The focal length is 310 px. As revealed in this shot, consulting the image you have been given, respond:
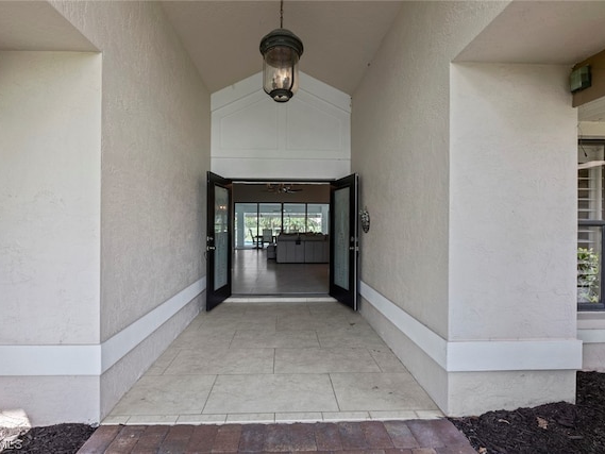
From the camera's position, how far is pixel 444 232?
209cm

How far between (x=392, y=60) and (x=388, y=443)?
319 centimetres

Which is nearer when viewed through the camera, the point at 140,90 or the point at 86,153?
the point at 86,153

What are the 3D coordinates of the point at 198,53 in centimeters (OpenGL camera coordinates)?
(-126, 209, -370)

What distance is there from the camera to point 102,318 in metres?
1.95

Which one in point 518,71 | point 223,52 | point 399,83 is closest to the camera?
point 518,71

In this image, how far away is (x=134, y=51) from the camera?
92.2 inches

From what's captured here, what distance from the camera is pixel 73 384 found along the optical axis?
1909 mm

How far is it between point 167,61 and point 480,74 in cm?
275

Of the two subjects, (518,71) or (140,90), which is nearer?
(518,71)

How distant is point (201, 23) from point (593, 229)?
4292mm

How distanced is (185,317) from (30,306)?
1859 millimetres

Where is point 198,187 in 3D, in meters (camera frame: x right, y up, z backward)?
(-1.44, 0.54, -4.21)

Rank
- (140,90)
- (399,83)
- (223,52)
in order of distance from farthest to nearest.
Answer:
(223,52), (399,83), (140,90)

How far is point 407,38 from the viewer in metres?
2.74

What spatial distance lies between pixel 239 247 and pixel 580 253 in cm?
1407

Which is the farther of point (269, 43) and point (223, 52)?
point (223, 52)

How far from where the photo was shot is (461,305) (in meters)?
2.07

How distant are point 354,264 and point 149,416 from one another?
9.56 feet

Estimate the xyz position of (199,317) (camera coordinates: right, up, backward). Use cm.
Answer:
(-136, -119, -404)

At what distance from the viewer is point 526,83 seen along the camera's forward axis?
2103mm

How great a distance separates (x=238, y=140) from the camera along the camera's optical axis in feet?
15.9

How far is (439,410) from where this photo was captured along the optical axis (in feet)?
6.99
